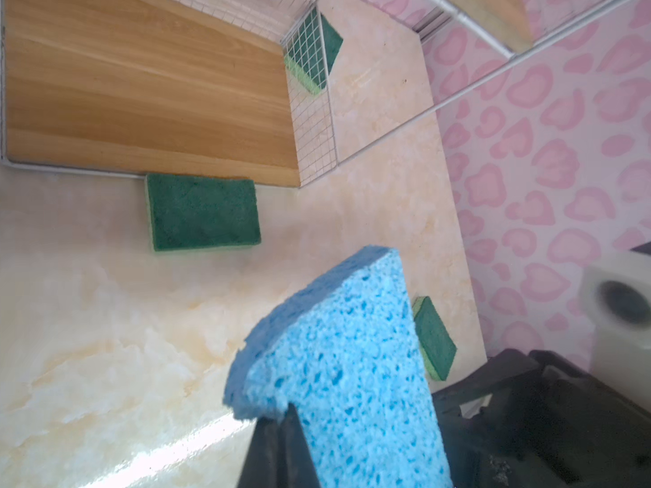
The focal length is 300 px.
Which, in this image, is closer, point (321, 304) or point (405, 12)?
point (321, 304)

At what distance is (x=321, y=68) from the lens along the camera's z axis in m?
0.447

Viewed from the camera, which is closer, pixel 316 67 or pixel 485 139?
pixel 316 67

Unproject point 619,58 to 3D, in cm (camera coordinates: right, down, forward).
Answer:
(47.4, -28.5, 58.5)

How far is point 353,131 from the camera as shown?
0.510m

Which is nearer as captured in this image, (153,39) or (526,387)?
(526,387)

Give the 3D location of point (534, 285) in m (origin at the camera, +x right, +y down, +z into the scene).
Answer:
(0.410, 0.080, 0.680)

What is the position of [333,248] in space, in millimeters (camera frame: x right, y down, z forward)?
(8, 7, 431)

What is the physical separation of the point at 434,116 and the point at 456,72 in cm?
10.4

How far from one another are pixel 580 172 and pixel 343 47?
0.476 metres

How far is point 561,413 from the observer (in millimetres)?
193

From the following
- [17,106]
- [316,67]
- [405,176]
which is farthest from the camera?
[405,176]

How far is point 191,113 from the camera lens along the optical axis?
0.303m

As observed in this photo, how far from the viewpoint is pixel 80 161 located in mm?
225

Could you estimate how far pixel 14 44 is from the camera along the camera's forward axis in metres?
0.206

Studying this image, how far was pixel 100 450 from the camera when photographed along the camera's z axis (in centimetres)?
21.2

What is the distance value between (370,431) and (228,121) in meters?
0.323

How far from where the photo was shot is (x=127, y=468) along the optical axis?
22.3cm

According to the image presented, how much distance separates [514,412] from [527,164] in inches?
23.52

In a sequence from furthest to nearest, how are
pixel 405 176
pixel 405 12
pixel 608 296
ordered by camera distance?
pixel 405 12
pixel 405 176
pixel 608 296

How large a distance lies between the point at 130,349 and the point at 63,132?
0.596 ft

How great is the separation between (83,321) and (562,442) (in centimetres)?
33.6

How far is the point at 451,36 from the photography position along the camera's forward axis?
73.3cm
